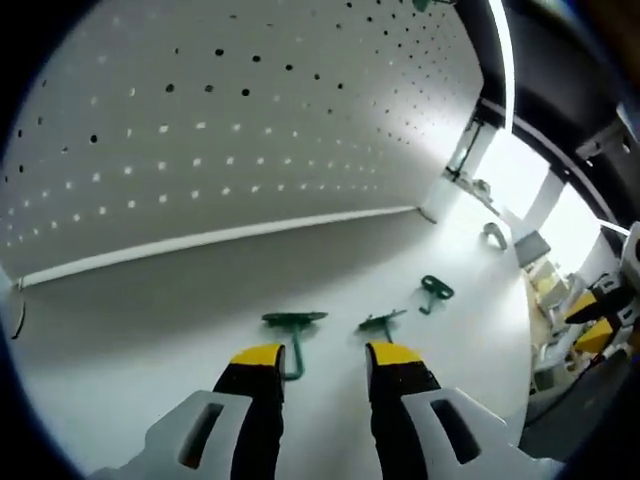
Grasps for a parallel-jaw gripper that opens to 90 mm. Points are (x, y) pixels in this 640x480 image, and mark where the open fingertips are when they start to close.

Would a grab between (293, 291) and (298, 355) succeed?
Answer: Yes

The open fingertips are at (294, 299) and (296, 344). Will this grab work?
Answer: Yes

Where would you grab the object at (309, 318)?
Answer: [[293, 304], [294, 338]]

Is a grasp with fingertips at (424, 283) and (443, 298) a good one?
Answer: No

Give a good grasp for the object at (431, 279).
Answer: [[407, 268], [459, 313]]

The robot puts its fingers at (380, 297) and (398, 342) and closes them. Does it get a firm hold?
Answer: Yes

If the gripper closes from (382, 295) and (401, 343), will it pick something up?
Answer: Yes

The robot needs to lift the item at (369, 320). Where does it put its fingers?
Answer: [[378, 308], [391, 333]]

